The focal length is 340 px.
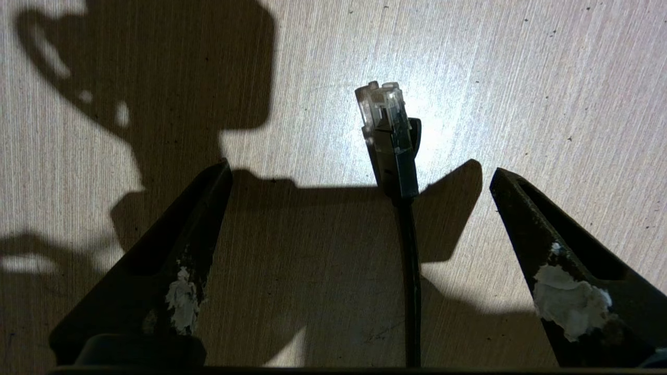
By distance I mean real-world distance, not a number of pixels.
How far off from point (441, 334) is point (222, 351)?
9.9 centimetres

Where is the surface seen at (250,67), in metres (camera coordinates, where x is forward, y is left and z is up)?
(0.116, 0.028, 0.043)

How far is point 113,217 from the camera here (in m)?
0.128

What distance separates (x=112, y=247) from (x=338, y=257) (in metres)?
0.089

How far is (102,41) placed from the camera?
4.32 inches

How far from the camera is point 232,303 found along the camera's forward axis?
142mm

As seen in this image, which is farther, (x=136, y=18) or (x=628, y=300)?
(x=136, y=18)

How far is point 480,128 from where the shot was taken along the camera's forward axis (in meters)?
0.128

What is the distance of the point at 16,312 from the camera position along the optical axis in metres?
0.136

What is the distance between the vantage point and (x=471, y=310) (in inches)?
6.01

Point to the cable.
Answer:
(411,291)

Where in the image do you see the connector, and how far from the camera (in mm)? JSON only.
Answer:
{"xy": [382, 107], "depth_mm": 113}

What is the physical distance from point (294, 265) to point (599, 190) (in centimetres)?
13.3

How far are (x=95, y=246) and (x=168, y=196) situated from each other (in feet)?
0.121

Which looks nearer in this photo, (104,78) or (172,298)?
(172,298)

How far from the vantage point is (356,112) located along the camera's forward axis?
123mm

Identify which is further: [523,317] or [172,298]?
[523,317]

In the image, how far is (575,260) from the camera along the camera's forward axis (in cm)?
8.0

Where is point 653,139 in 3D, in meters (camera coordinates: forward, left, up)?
(0.139, -0.133, 0.022)
